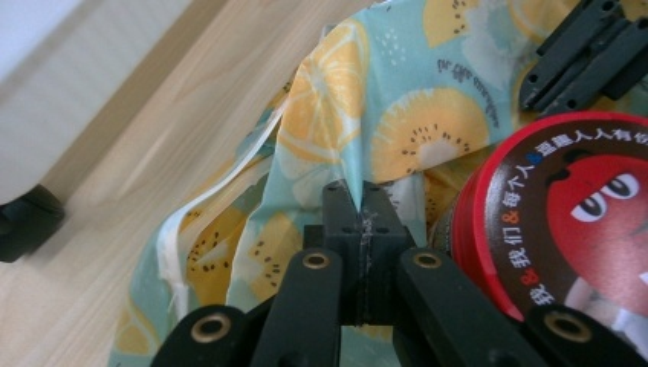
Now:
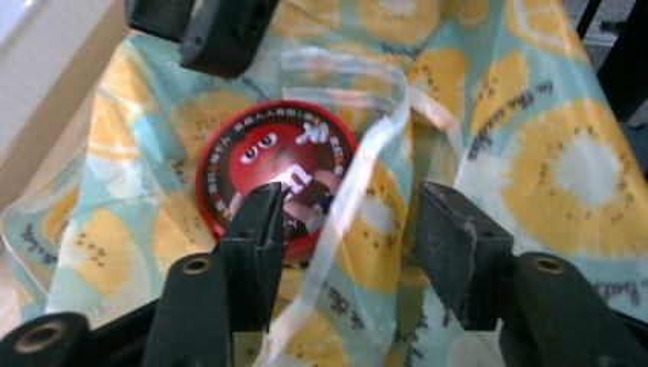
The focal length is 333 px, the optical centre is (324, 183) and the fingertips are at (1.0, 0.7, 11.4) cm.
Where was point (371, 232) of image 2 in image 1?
out of view
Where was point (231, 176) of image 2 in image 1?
[557, 241]
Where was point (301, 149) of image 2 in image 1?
out of view
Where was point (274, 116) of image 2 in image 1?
[613, 141]
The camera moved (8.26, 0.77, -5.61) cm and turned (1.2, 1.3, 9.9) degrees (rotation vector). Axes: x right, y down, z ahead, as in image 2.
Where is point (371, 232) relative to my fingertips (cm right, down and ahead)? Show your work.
In image 1: out of view, so can't triangulate
Estimated depth ≈ 10.5 cm
Right of the camera = (x - centre x) * depth / focal length = (371 - 324) * 10.5 / 333 = 1.5 cm
Down from the camera = (y - centre y) * depth / focal length = (232 - 183) * 10.5 / 333 = 1.5 cm
Offset = (right, down, depth) - fingertips = (1.5, 1.5, 10.5) - (1.0, 0.7, 11.4) = (0.5, 0.8, -0.9) cm
Between the fingers? yes
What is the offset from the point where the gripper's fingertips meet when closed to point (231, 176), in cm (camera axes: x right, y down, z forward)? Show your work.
In image 1: (557, 241)
Lens distortion: small
Without the rotation = (557, 241) rotated by (-1.2, -1.3, -9.9) degrees = (553, 207)
Disparity in x = 553 - 231 = 322 px
Pixels from centre = 553 - 324 = 229 px
Depth = (focal length * move right - pixels from centre * move ahead) / disparity = (333 * 8.26 - 229 * (-5.61)) / 322 = (2750.58 - (-1284.69)) / 322 = 4035.27 / 322 = 12.5 cm
Right of the camera = (x - centre x) * depth / focal length = (231 - 324) * 12.5 / 333 = -3.5 cm
Down from the camera = (y - centre y) * depth / focal length = (176 - 183) * 12.5 / 333 = -0.3 cm
Offset = (right, down, depth) - fingertips = (-3.5, -0.3, 12.5) - (1.0, 0.7, 11.4) = (-4.5, -1.0, 1.1) cm
Between the fingers? maybe
